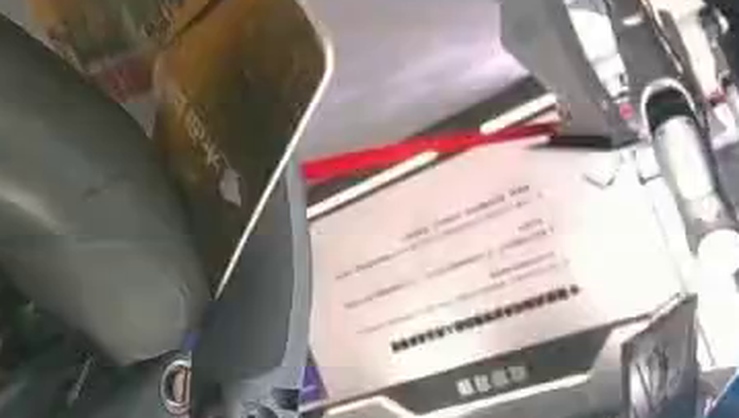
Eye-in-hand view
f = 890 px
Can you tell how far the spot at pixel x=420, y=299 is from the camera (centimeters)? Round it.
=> Depth: 813 cm.
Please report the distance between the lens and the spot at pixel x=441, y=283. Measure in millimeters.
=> It's about 8016 mm away.
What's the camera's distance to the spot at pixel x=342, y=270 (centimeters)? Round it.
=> Around 843 cm.
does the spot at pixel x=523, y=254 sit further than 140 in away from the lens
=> yes
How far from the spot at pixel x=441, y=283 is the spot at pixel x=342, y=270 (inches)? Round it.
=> Around 38 in.
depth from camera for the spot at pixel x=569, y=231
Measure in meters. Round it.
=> 7.50 m from the camera.
